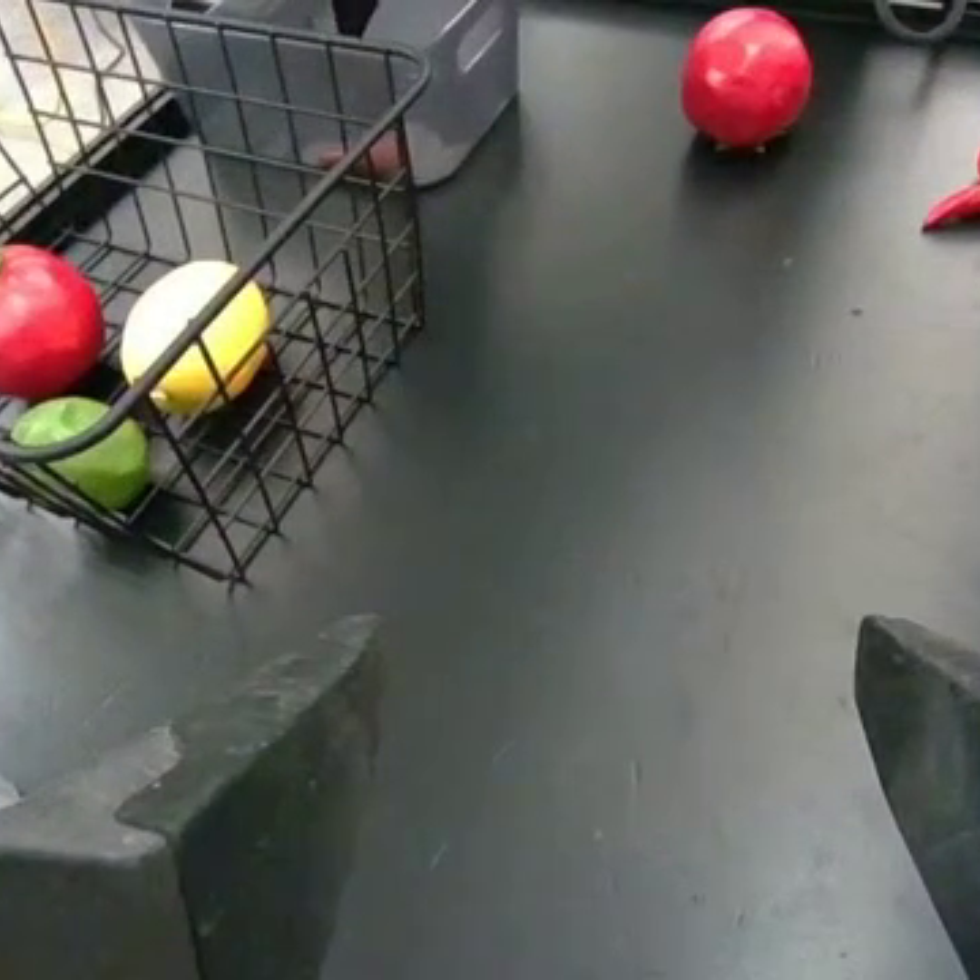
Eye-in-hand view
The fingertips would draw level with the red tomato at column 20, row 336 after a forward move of 29 cm.
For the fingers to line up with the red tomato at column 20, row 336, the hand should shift 24 cm to the left.
